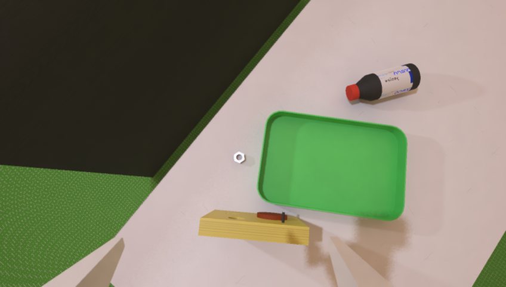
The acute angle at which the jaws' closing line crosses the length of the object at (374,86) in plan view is 15°.
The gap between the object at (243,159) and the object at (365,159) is 3.1 cm.
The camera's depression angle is 80°.
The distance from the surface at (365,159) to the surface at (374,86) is 13.9 cm.
